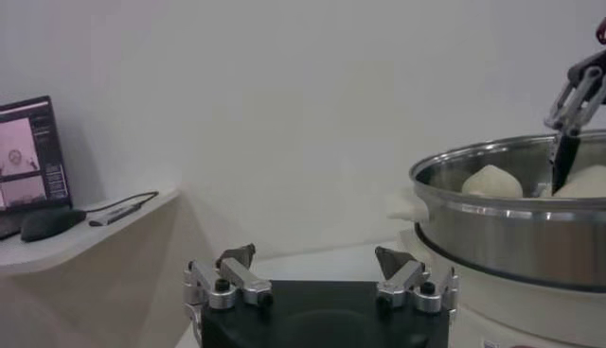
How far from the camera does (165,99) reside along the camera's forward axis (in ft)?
2.240

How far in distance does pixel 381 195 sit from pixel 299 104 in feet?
0.867

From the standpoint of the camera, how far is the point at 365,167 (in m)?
0.675

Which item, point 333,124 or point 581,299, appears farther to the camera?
point 333,124

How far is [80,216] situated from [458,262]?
61.1cm

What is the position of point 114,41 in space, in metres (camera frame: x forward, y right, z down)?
(0.668, -0.413, -0.291)

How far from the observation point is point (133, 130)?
0.703 meters

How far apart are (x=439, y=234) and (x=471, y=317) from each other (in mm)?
86

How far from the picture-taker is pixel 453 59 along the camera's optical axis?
615mm

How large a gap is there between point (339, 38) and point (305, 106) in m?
0.152

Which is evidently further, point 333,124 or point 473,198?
point 333,124

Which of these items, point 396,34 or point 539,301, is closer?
point 539,301

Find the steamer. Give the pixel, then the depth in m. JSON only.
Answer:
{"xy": [511, 217], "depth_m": 0.245}

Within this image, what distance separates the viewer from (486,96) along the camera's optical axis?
0.620 metres

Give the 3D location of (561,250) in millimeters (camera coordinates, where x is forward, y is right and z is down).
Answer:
(229, 191, 56)

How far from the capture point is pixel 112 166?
72.6cm

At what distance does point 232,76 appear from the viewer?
661 millimetres

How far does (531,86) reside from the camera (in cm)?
60.4
